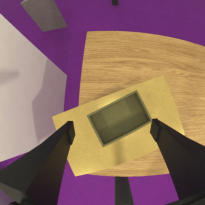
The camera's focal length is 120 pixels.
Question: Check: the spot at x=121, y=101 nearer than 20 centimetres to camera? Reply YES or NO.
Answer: NO.

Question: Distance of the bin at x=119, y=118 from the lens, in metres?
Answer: 0.42 metres or so.

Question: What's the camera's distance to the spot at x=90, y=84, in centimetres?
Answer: 45 centimetres or so.

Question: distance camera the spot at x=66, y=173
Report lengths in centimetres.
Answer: Estimated at 105 centimetres.

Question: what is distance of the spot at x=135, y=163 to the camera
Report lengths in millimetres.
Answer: Close to 396 millimetres.

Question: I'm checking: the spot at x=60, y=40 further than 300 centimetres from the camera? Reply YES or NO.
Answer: NO.

